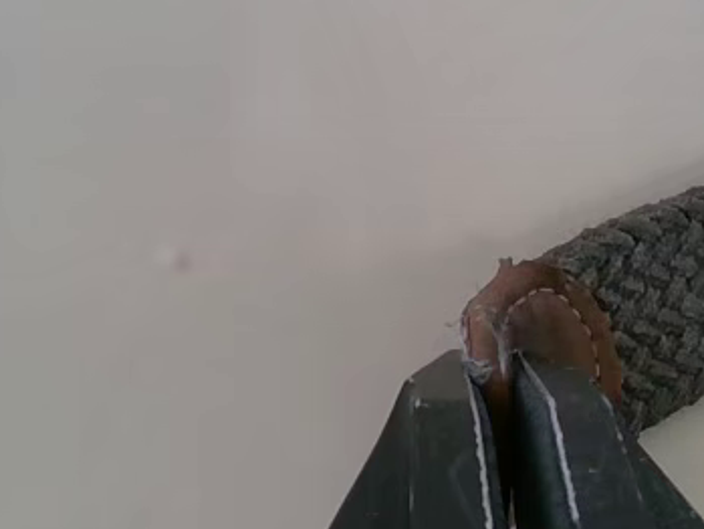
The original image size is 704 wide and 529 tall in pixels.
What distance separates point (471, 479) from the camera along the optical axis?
0.221ft

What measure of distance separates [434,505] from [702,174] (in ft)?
0.25

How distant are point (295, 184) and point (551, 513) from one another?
6.0cm

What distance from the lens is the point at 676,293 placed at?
10.5 cm

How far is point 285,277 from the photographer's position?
0.11 metres

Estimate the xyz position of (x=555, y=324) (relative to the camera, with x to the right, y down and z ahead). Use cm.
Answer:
(2.5, 0.7, 9.6)

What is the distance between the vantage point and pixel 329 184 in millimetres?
112

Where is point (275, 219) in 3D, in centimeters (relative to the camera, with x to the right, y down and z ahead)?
(-1.0, -0.6, 11.0)

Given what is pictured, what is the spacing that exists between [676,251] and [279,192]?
0.05 m

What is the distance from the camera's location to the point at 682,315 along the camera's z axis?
0.10 metres

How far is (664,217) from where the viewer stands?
0.11 m

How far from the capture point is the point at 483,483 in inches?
2.64

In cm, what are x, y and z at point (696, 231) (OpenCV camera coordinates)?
(4.7, -0.5, 10.6)

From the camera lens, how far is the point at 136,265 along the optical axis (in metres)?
0.11

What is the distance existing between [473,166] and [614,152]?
0.070 ft

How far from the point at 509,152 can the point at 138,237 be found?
0.05 metres

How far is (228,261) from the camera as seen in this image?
10.8cm
